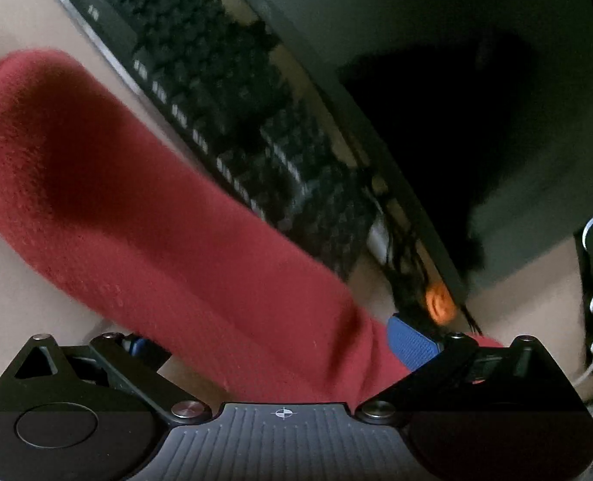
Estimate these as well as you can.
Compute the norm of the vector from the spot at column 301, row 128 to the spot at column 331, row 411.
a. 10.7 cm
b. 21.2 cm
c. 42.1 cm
b
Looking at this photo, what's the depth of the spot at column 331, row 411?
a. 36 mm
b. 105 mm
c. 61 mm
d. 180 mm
c
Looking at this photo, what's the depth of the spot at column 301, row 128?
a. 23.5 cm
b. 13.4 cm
a
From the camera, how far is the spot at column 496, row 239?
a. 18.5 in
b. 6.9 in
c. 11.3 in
c
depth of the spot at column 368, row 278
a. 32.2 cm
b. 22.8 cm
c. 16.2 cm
a
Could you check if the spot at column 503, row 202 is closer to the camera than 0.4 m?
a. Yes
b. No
a
